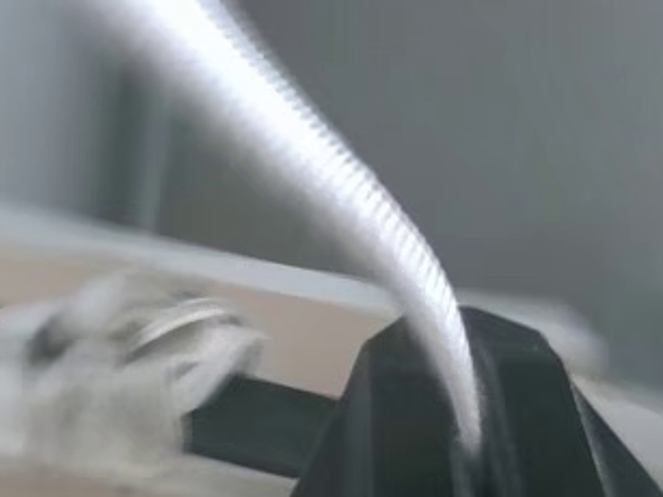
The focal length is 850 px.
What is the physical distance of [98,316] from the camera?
0.360 metres

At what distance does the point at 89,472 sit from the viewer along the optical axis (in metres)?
0.317

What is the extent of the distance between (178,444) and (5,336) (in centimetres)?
8.2

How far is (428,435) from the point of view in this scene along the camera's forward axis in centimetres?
6.5

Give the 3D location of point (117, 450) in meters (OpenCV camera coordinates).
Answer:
(-0.080, 0.076, 0.317)

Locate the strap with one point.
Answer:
(219, 70)

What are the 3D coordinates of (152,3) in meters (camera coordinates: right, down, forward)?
(-0.013, -0.018, 0.064)

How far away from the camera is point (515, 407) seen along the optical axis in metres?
0.067

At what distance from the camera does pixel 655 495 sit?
6.3cm

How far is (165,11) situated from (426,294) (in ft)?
0.096

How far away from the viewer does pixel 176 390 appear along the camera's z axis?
347 mm

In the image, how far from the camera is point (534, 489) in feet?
0.201

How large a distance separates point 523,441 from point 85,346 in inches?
11.58

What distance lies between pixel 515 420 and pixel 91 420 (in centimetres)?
27.6

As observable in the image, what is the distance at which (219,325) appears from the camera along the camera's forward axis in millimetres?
380
